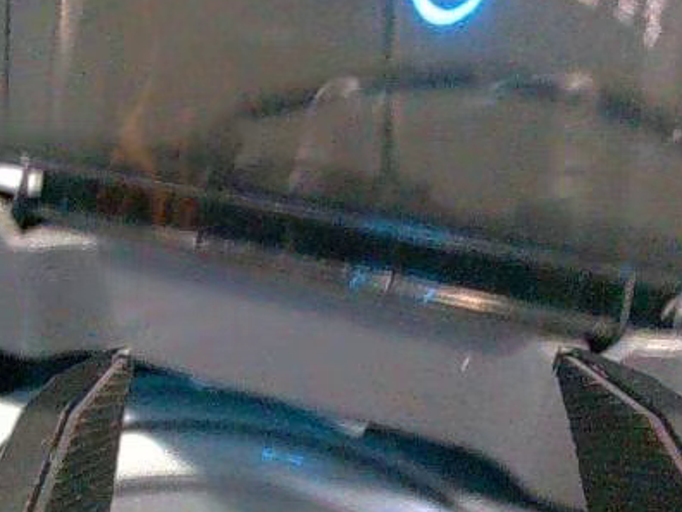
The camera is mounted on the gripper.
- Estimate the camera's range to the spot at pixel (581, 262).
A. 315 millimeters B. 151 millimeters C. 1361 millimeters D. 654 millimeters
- A
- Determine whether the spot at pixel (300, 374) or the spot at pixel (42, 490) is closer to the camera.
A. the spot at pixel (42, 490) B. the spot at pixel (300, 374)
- A
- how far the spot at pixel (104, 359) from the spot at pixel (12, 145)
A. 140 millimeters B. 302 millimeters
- B
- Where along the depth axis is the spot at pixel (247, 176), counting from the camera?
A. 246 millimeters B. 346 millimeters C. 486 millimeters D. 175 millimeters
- B
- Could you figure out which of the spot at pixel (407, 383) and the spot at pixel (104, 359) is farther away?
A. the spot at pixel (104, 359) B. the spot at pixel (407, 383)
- B
